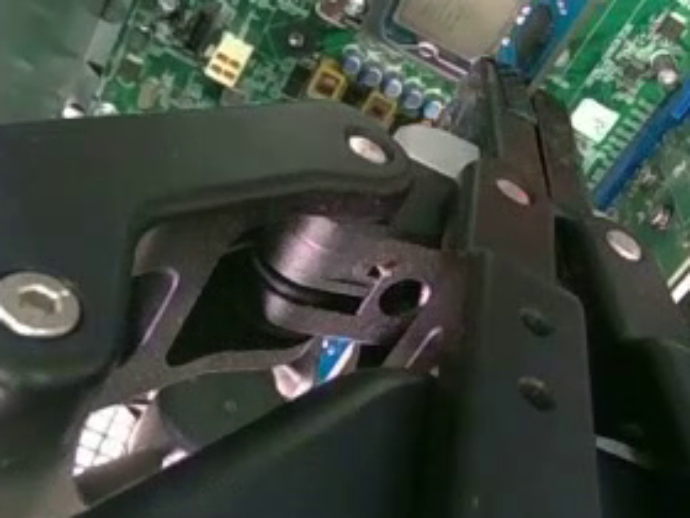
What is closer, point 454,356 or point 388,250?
point 454,356

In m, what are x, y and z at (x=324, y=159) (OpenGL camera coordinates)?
(-0.002, 0.011, -0.109)

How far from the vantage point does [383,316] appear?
0.379ft

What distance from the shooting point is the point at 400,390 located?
0.088 m

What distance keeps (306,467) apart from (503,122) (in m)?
0.082

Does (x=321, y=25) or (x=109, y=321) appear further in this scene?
(x=321, y=25)

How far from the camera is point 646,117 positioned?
11.97 inches

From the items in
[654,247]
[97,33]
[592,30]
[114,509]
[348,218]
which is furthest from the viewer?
[97,33]

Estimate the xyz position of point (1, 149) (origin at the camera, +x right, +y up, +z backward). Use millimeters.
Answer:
(-30, 10, -87)

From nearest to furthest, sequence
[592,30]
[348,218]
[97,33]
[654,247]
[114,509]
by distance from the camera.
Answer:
[114,509] → [348,218] → [654,247] → [592,30] → [97,33]

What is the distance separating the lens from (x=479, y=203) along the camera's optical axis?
11.5cm

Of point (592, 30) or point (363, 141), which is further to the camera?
point (592, 30)

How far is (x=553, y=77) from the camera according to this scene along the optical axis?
0.302 metres

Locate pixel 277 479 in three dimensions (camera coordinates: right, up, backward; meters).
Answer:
(-0.005, -0.016, -0.074)

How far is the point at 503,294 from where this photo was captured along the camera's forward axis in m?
0.095

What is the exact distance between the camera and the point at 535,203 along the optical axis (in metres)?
0.122

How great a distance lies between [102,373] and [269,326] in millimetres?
40

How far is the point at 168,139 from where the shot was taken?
0.099 m

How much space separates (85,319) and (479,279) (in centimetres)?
3.9

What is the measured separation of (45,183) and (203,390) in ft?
0.592

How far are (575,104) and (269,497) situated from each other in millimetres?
255

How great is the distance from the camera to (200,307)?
0.364ft
